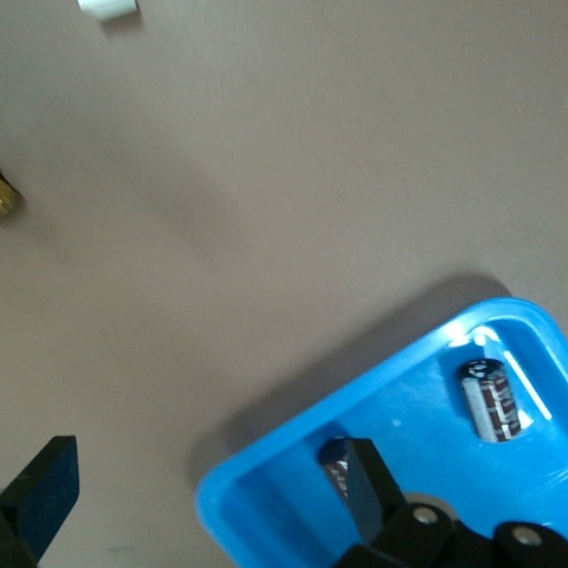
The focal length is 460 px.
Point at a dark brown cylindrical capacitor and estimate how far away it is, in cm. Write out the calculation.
Position in the image: (486, 387)
Edge pixels: (478, 360), (503, 440)
Apparent span = sqrt((503 - 478)^2 + (440 - 360)^2) = 84 px
True span: about 5.2 cm
Distance from the camera = focal length * true span / apparent span = 460 * 5.2 / 84 = 28.5 cm
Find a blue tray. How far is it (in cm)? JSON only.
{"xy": [268, 503], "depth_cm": 34.4}
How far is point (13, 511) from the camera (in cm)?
11.3
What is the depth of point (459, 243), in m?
0.29
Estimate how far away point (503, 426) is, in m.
0.29
